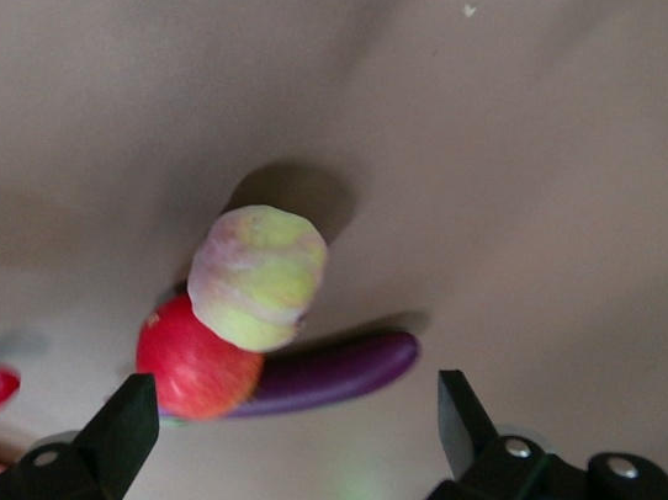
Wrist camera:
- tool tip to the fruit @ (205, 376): 132 millimeters.
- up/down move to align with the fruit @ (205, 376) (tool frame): Down 51 millimeters.
